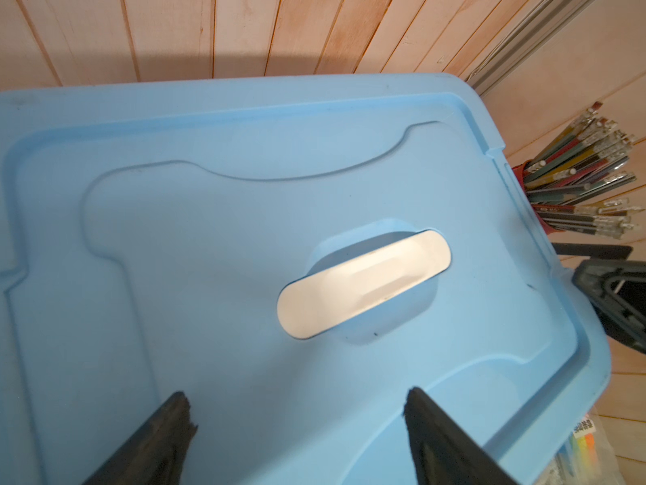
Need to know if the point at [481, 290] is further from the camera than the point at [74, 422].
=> yes
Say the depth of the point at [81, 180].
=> roughly 10.0 centimeters
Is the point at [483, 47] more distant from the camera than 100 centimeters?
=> no
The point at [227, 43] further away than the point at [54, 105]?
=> yes
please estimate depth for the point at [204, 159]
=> roughly 12.5 centimeters
